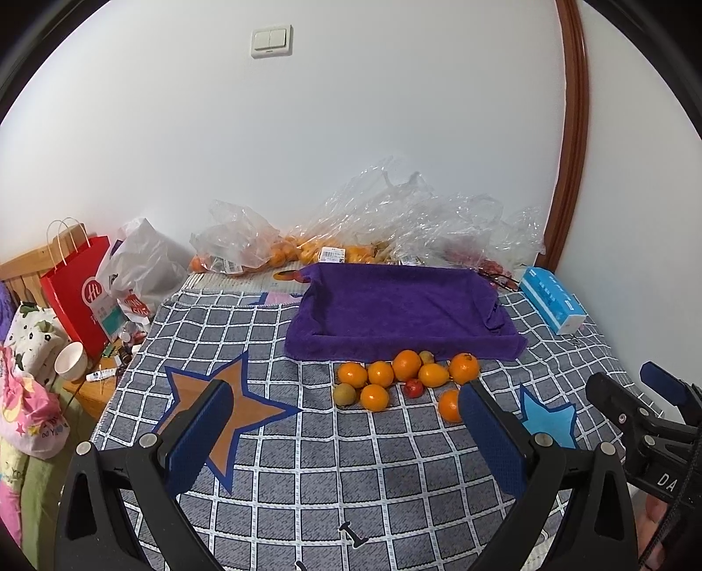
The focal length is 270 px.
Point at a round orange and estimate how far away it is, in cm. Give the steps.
Location: (406, 365)
Edge pixels: (401, 351), (412, 378)
Span in pixels = sqrt((412 - 401)**2 + (378 - 351)**2) = 29 px
Physical span ~ 3.7 cm
Depth = focal length * physical span / span in pixels = 270 * 3.7 / 29 = 34.4 cm
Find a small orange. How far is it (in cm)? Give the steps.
Location: (352, 373)
Edge pixels: (338, 369), (367, 379)
Span in pixels = sqrt((367 - 338)**2 + (379 - 369)**2) = 31 px
Physical span ~ 3.7 cm
Depth = focal length * physical span / span in pixels = 270 * 3.7 / 31 = 32.2 cm
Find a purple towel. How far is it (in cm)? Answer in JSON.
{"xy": [359, 312], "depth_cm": 44.7}
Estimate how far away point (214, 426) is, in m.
0.085
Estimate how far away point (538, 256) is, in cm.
68.3
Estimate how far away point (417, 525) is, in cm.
18.8
